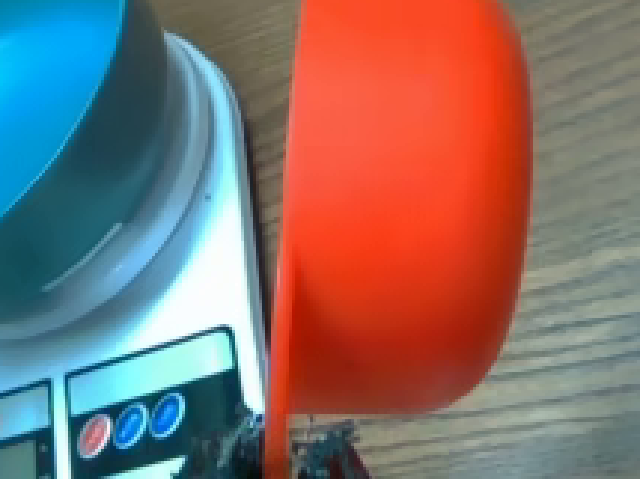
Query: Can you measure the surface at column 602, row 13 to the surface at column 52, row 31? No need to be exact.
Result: Around 0.22 meters, point to point.
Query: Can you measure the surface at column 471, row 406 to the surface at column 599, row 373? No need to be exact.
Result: Around 0.04 meters, point to point.
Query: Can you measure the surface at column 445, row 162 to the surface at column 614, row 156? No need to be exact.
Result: Around 0.24 meters, point to point.
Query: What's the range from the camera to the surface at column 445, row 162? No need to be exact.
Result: The surface at column 445, row 162 sits about 0.10 meters away.
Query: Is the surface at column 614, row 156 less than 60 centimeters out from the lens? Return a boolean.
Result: true
